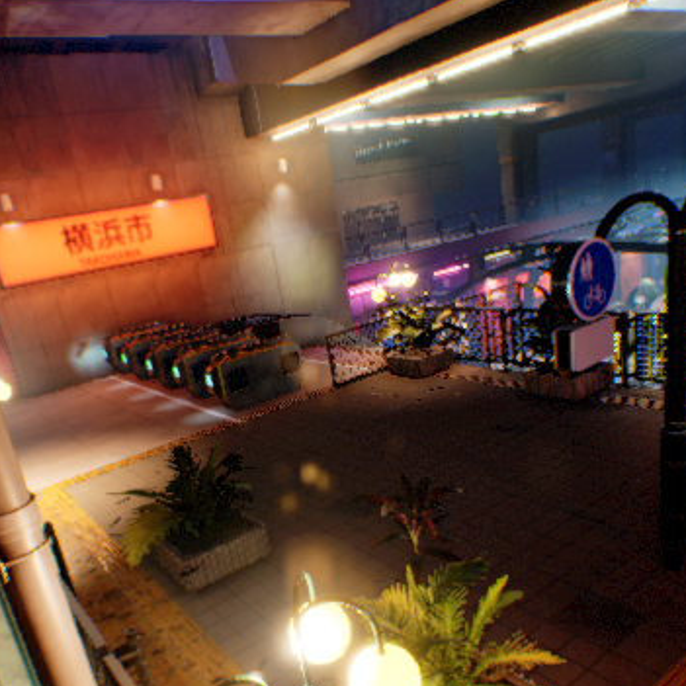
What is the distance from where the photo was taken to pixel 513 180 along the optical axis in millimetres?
51364

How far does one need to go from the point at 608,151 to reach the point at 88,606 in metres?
62.3

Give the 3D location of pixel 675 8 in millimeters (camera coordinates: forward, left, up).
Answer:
(22258, -10466, 10346)

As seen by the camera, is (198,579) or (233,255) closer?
(198,579)

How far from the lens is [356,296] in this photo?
99.4 feet

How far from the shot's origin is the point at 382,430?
10635 millimetres

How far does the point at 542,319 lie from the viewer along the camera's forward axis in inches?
431

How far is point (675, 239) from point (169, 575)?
606 centimetres

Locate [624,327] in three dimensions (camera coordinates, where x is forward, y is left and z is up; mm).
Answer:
(10442, -4485, 161)

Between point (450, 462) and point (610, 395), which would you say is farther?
point (610, 395)

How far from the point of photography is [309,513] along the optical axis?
7993 mm

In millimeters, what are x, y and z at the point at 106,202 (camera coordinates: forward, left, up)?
(18910, 7046, 4020)

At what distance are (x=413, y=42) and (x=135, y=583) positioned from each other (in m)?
13.1

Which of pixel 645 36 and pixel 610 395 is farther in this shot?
pixel 645 36

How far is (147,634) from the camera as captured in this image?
584 cm

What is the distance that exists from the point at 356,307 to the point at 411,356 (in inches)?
662

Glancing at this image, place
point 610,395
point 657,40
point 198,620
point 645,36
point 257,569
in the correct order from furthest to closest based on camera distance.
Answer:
point 657,40 > point 645,36 > point 610,395 > point 257,569 > point 198,620

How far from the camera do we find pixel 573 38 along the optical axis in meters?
32.1

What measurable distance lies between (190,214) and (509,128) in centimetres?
3666

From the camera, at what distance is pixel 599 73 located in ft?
128

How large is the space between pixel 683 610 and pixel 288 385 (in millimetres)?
9657

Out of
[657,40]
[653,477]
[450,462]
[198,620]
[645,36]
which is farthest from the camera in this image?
[657,40]

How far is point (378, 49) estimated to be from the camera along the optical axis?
15172 mm
